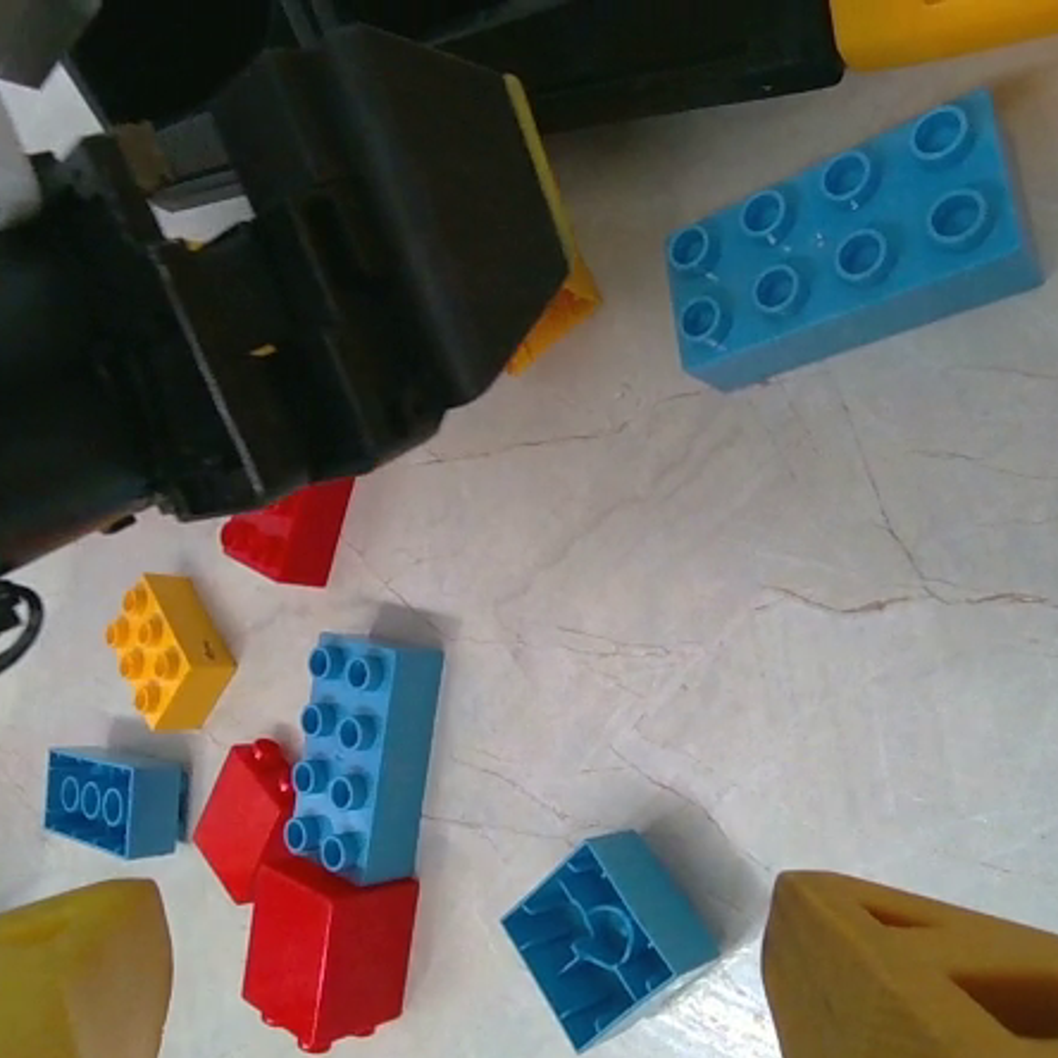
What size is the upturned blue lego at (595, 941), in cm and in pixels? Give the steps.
True size ≈ 3.7 cm
Endpoints: (537, 980), (680, 885)
Size in pixels = √((680 − 537)² + (980 − 885)²) = 172 px
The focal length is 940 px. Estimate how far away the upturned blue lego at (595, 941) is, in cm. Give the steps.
Distance from the camera = focal length × true size ÷ size in pixels = 940 × 3.7 ÷ 172 = 20.2 cm
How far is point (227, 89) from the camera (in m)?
0.144
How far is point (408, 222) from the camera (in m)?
0.146
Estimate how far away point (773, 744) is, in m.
0.195
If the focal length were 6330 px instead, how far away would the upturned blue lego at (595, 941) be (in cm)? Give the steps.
Distance from the camera = focal length × true size ÷ size in pixels = 6330 × 3.7 ÷ 172 = 136.2 cm
